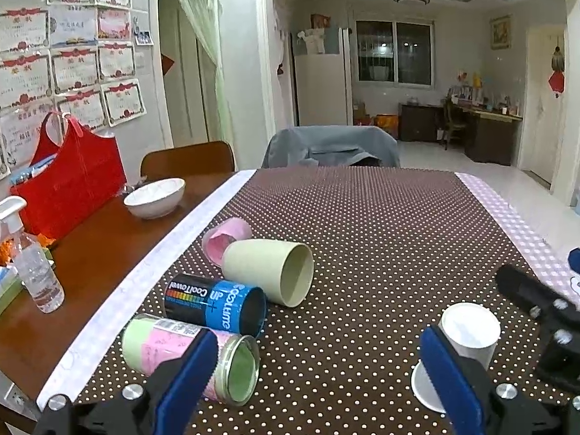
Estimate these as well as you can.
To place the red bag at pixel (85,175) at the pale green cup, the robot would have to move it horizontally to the right in the image.
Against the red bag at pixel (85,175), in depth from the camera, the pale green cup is closer.
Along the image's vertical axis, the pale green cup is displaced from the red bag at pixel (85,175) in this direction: down.
